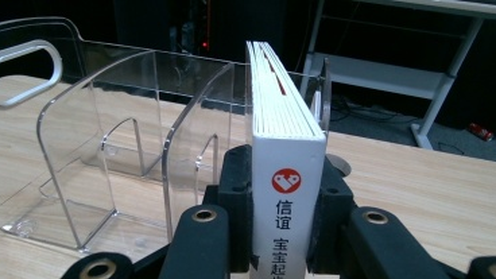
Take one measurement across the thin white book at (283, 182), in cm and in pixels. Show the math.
True size ≈ 1.7 cm
Edges: (252, 182), (320, 182)
Size in pixels = 320 - 252 = 68 px
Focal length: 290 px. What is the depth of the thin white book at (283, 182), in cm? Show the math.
Distance from the camera = focal length * true size / size in pixels = 290 * 1.7 / 68 = 7.2 cm
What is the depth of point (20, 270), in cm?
22.1
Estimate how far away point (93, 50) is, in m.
0.277
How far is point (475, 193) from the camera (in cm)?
33.5
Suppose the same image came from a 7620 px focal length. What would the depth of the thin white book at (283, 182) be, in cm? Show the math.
Distance from the camera = focal length * true size / size in pixels = 7620 * 1.7 / 68 = 190.5 cm
